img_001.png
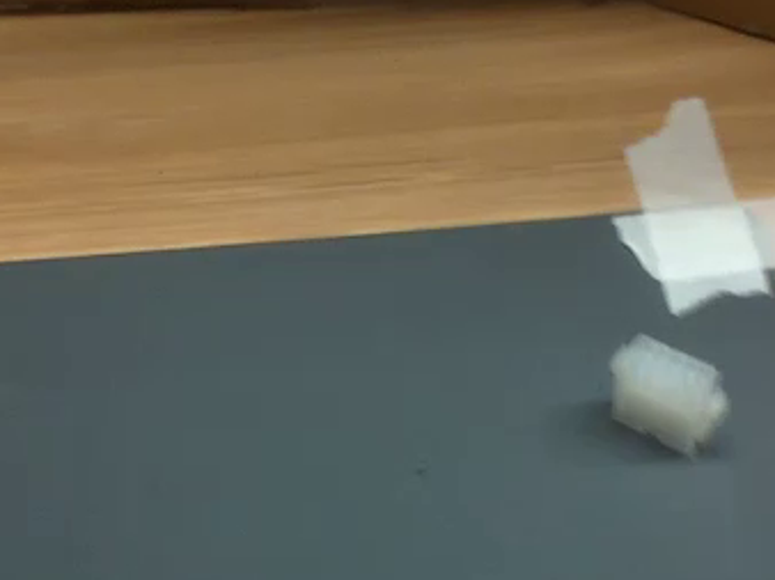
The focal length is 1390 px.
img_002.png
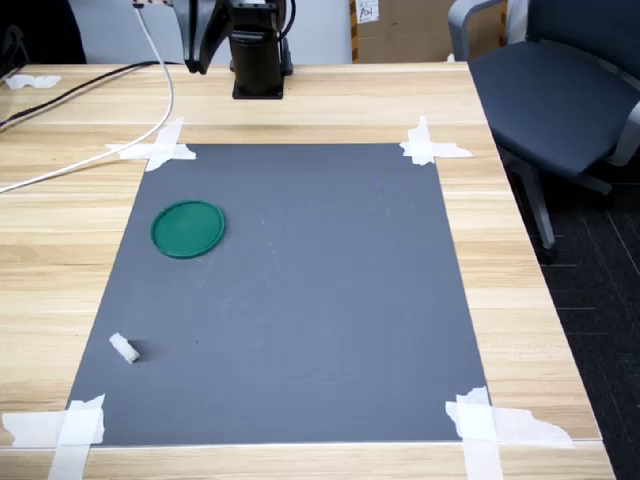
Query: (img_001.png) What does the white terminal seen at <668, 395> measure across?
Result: around 1.3 inches
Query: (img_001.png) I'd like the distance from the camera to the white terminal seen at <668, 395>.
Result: around 14.4 inches
